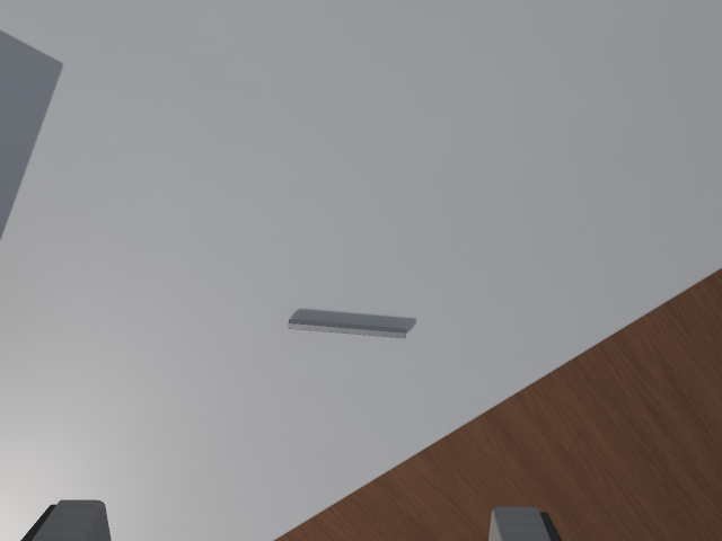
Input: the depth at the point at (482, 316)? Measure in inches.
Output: Roughly 8.6 inches from the viewpoint.
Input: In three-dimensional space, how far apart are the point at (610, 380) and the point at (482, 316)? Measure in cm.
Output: About 108.4 centimeters.
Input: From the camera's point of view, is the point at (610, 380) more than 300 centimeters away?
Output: Nope
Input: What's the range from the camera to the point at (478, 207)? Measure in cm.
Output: 20.5 centimeters or so.
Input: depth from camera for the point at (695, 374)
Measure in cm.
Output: It's about 117.2 centimeters away.
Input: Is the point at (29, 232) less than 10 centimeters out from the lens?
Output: Nope
